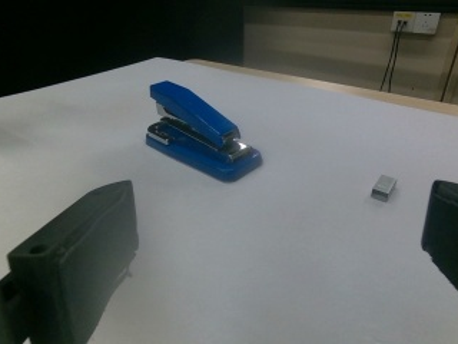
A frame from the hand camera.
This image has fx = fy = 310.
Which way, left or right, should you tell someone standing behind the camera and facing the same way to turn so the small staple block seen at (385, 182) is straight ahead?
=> right
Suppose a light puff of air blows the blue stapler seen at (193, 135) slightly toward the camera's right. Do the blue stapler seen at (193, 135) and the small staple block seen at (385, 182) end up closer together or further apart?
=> closer together
